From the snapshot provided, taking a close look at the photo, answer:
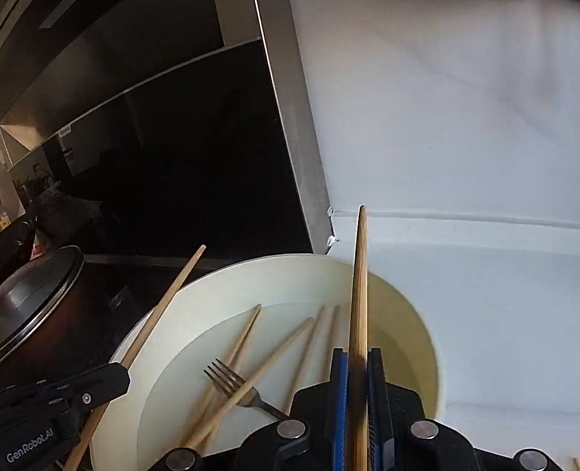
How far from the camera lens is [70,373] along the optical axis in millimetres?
272

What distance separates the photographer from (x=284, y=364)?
0.307 metres

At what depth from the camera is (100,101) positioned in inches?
18.29

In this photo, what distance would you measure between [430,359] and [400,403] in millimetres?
157

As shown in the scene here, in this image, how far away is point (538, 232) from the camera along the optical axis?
364 millimetres

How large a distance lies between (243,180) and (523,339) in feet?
1.196

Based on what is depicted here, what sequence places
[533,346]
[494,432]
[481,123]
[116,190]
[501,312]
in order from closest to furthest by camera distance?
[494,432] → [533,346] → [501,312] → [481,123] → [116,190]

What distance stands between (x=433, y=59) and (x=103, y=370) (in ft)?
1.359

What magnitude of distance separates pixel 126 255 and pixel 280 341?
469mm

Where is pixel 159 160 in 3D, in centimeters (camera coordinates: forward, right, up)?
(47.8, -19.2, 11.2)

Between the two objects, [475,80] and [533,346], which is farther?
[475,80]

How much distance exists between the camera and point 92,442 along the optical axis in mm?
210

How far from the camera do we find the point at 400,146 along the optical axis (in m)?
0.409

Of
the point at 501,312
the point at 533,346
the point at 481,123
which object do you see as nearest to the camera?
the point at 533,346

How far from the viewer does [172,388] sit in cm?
31.5

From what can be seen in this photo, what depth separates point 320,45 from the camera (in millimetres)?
382

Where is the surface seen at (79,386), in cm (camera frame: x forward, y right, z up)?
(14.5, -11.4, -7.1)

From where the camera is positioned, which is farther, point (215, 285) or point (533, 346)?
point (215, 285)

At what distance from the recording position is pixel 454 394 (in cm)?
24.9

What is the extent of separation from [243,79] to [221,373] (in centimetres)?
30.4

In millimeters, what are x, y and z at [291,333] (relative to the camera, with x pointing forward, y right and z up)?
(338, 1, -97)

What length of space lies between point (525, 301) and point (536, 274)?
55 mm

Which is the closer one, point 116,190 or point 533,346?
point 533,346
